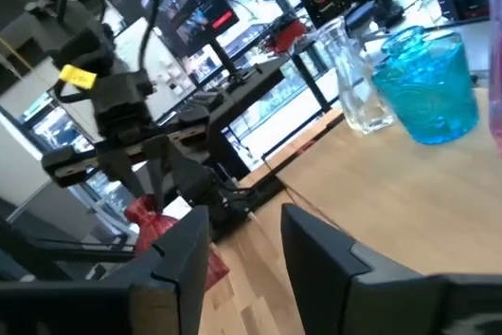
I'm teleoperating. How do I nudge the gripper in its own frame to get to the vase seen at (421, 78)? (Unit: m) 0.153 to the right, then 0.035 up, then 0.157 forward
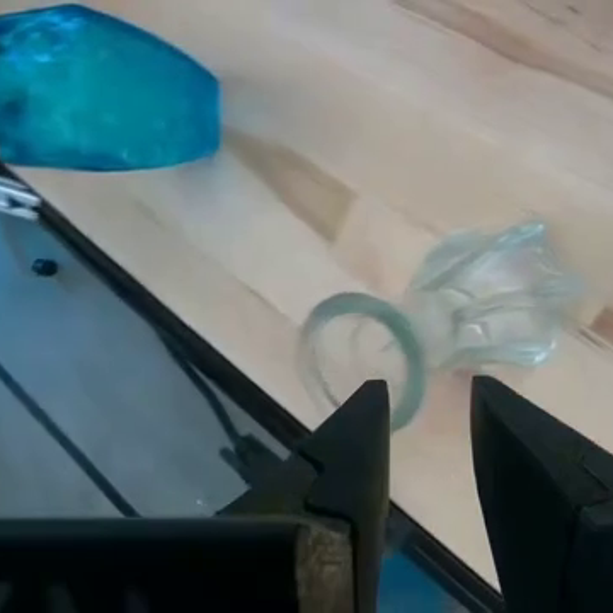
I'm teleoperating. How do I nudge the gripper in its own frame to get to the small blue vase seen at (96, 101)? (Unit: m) 0.132 to the left, then 0.056 up, then 0.155 forward
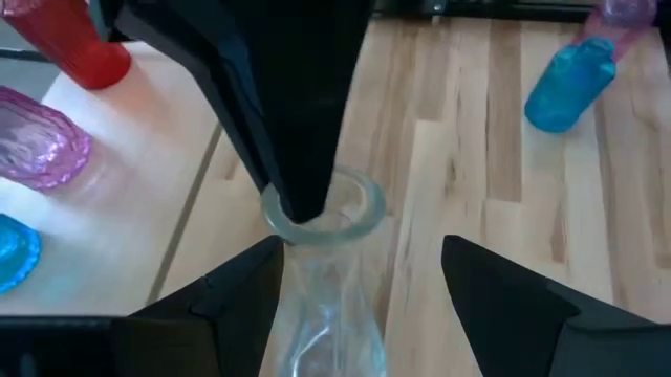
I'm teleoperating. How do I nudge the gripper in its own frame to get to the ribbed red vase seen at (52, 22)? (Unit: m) 0.245 to the left, then 0.092 up, then 0.210 forward
